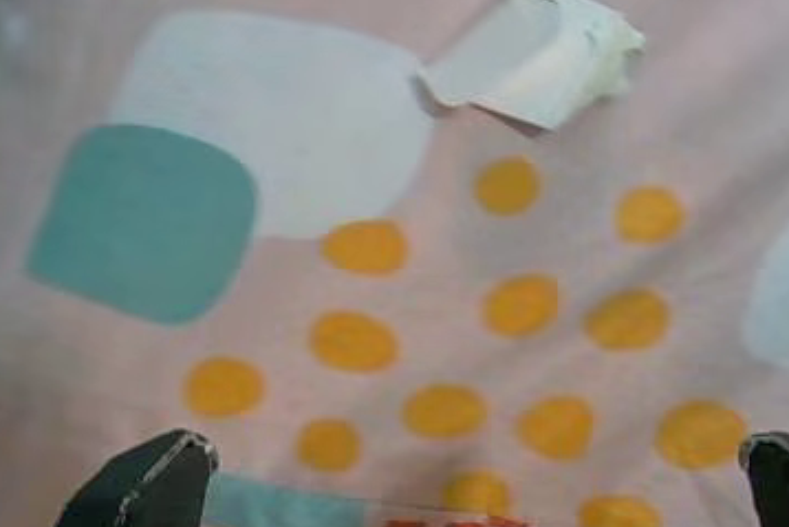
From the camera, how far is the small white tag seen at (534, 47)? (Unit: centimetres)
19.6
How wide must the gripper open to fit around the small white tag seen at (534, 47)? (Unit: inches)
1.4
